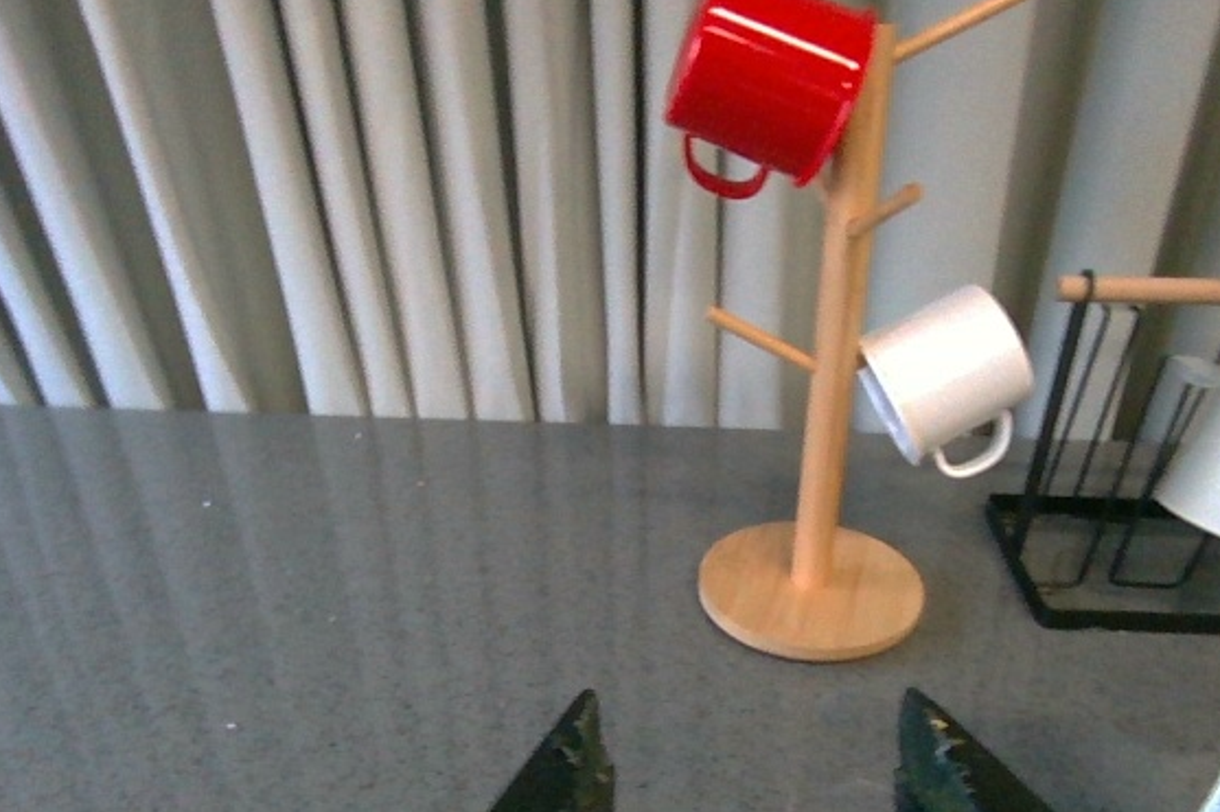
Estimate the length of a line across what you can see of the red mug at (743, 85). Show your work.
Real span ≈ 6.9 cm
Opposite edges: (678, 62), (847, 122)
Span in the image = √((847 − 678)² + (122 − 62)²) = 179 px
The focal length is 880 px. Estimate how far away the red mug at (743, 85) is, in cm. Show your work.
Distance = focal length × real span ÷ span in the image = 880 × 6.9 ÷ 179 = 33.9 cm
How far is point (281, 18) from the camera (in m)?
0.58
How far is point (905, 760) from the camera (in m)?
0.09
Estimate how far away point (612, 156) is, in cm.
59.9
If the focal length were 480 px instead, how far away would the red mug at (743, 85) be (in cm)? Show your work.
Distance = focal length × real span ÷ span in the image = 480 × 6.9 ÷ 179 = 18.5 cm
